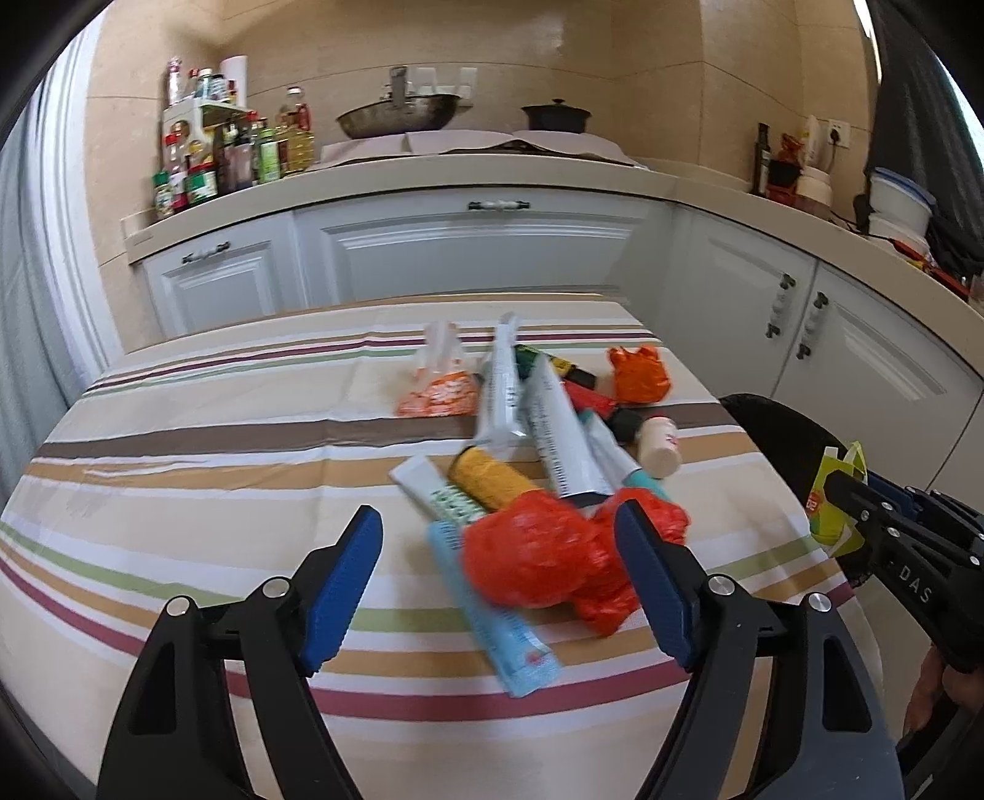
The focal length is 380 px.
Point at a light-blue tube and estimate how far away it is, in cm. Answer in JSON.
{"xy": [524, 662], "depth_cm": 12.6}
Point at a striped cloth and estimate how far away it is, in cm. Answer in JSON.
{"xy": [223, 454], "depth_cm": 21.7}
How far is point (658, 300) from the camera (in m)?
0.85
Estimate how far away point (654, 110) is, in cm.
76.6
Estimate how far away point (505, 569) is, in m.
0.13
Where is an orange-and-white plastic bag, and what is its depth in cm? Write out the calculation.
Position in the image: (446, 390)
Edge pixels: (436, 322), (436, 416)
Span in the image = 416 - 322 = 94 px
Actual span ~ 6.5 cm
Distance = focal length * actual span / span in the image = 380 * 6.5 / 94 = 26.3 cm
